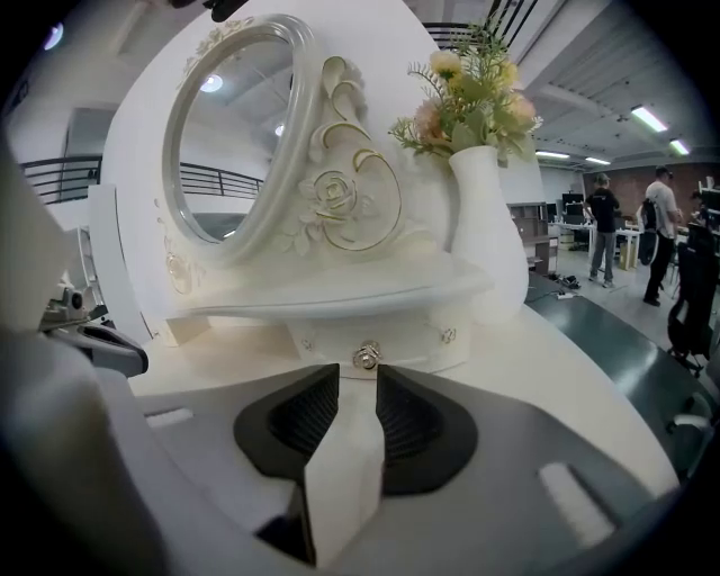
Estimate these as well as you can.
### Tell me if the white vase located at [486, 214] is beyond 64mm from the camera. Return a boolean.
true

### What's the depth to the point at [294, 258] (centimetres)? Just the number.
26.7

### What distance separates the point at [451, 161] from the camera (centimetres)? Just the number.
16.2

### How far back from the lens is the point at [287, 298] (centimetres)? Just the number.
13.9

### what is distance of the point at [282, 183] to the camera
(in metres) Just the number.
0.221

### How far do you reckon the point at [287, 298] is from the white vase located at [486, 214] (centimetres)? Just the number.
22.4

